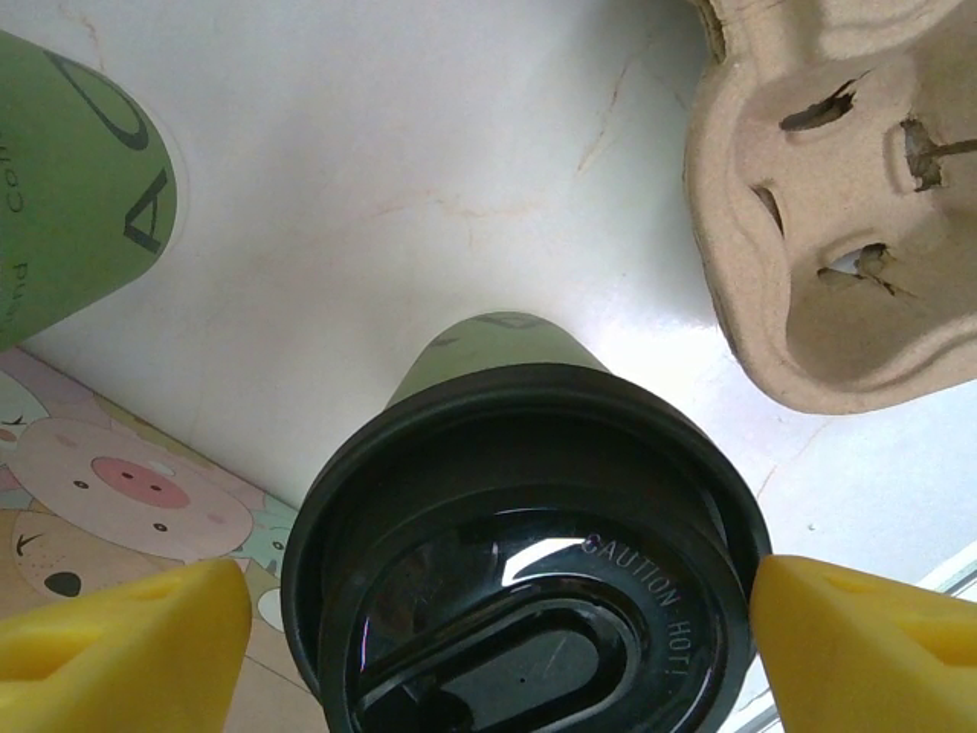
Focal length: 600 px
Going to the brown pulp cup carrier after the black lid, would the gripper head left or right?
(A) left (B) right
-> B
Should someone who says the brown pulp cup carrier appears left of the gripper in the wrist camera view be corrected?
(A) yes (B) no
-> A
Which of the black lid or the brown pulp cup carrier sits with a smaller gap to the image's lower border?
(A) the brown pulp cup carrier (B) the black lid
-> B
